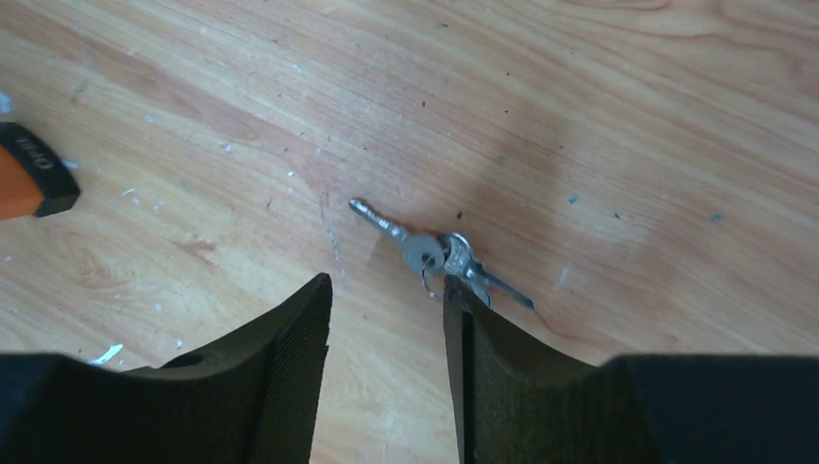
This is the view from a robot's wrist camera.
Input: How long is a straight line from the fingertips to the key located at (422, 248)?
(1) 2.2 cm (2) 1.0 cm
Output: 1
